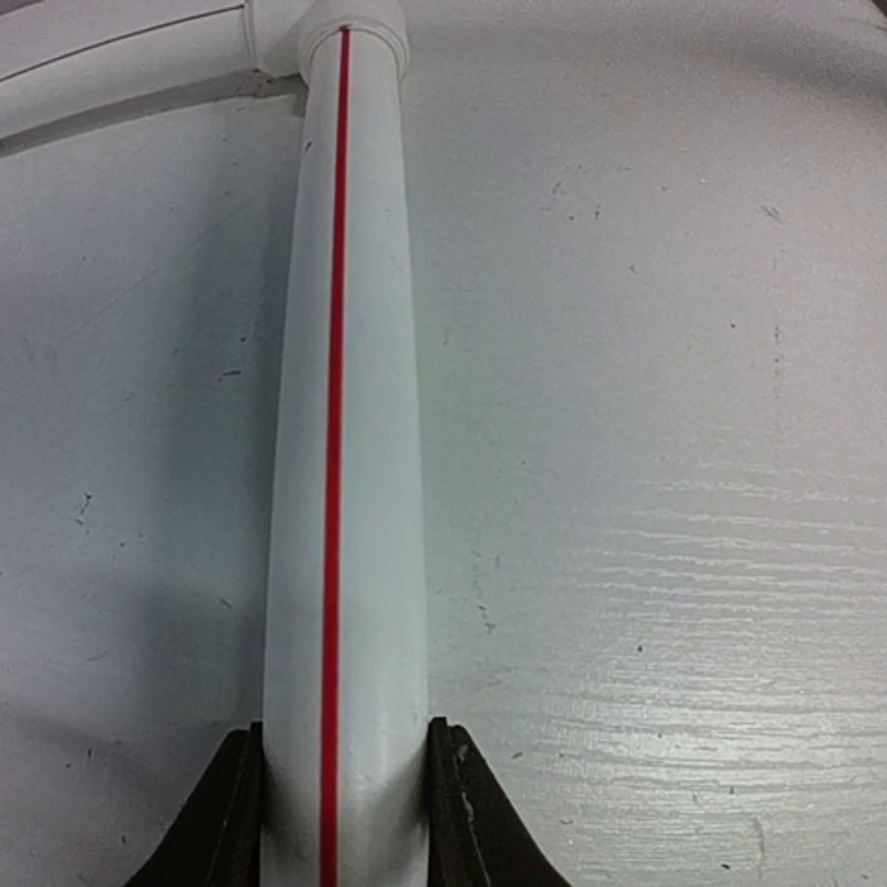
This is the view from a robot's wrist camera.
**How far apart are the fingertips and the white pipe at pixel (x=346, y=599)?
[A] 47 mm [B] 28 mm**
[B] 28 mm

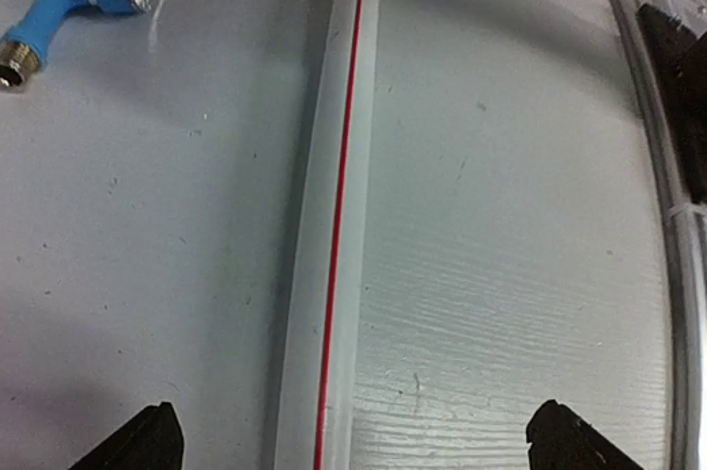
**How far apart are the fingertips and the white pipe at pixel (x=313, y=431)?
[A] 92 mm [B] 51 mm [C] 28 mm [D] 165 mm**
[B] 51 mm

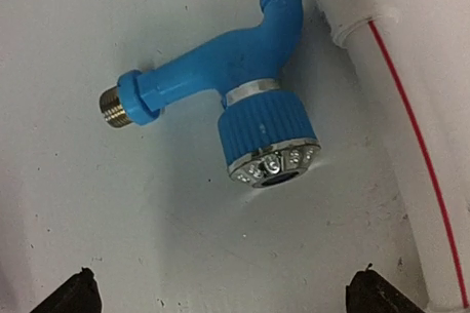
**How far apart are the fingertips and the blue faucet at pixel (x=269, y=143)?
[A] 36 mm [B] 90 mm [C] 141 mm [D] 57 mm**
[D] 57 mm

